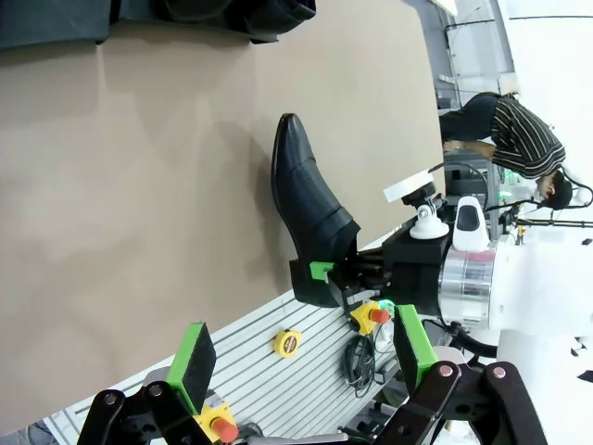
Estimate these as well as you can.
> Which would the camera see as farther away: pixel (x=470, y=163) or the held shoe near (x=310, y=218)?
pixel (x=470, y=163)
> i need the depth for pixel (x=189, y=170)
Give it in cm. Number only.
39.5
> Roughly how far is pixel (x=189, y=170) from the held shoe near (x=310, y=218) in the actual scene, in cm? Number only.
16.2
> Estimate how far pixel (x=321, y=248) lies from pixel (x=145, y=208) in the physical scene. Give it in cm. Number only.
21.9
